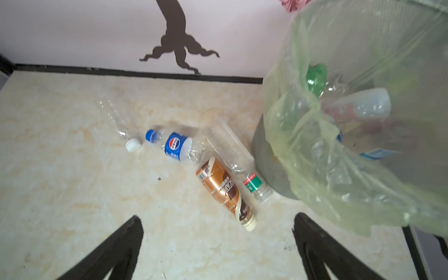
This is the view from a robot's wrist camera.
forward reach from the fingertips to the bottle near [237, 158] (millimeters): 228
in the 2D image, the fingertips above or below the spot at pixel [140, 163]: below
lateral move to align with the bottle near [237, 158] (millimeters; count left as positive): -48
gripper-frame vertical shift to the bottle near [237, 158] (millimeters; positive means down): 117
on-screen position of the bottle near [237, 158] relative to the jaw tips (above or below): above
